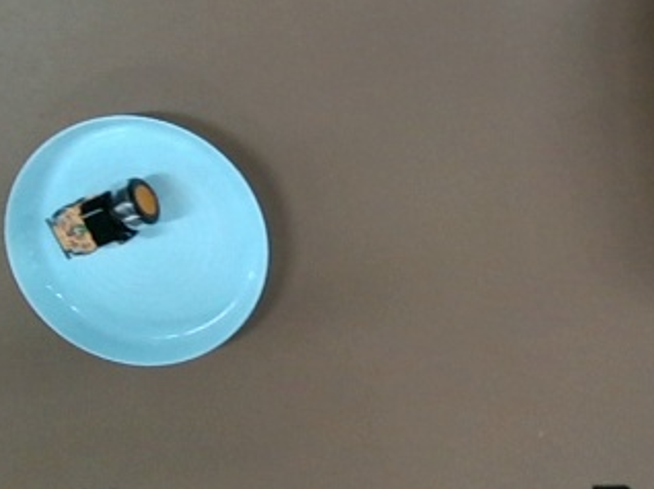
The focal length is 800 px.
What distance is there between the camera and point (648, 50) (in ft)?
1.677

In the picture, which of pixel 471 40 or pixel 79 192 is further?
pixel 79 192

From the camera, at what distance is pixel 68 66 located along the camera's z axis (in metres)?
0.564

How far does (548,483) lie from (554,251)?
193mm

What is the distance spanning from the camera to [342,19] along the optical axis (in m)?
0.530

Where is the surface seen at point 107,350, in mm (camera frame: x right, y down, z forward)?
(-160, 78, 615)

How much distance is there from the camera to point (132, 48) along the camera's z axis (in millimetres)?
554

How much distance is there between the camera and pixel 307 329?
1.982 ft

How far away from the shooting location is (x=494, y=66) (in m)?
0.527

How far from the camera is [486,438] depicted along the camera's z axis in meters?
0.616

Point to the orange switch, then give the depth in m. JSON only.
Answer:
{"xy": [112, 214], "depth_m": 0.559}

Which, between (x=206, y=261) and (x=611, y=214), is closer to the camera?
(x=611, y=214)

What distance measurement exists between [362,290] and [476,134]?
14.2cm

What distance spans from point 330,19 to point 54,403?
0.366 m

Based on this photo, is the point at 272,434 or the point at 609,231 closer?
the point at 609,231

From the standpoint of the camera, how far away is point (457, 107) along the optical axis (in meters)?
0.539

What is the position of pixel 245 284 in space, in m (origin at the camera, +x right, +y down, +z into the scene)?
(-0.057, 0.028, 0.588)

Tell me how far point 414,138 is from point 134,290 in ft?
0.773
